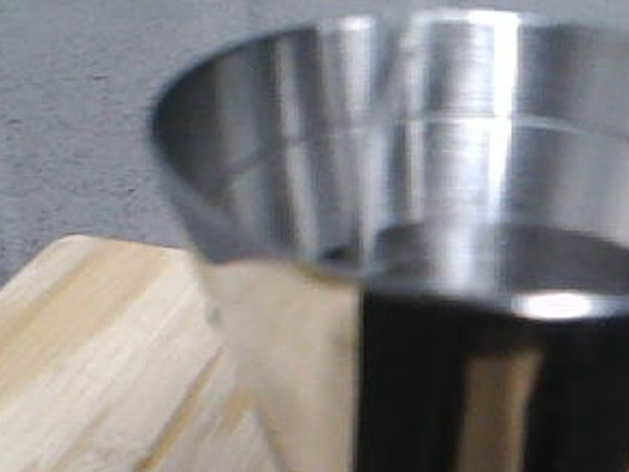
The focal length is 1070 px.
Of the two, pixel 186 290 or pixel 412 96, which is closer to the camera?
pixel 412 96

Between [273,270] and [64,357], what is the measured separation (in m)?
0.246

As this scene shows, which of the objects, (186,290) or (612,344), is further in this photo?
(186,290)

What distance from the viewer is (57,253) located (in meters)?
0.355

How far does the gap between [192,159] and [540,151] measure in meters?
0.046

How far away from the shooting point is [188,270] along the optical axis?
13.56 inches

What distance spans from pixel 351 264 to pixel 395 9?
0.030m

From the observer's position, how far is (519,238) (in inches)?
4.99

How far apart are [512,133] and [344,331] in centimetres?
6.5

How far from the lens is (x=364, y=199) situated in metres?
0.124

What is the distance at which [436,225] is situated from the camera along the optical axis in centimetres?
12.8

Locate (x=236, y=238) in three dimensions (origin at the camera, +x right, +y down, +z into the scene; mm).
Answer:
(-5, 0, 70)

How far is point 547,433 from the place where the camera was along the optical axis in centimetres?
6.6

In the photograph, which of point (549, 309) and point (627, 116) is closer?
point (549, 309)

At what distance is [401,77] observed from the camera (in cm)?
12.1

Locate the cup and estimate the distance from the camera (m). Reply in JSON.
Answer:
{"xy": [503, 153], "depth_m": 0.126}

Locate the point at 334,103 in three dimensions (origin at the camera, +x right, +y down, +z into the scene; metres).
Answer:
(0.002, -0.014, 0.116)

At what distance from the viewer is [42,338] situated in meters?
0.313
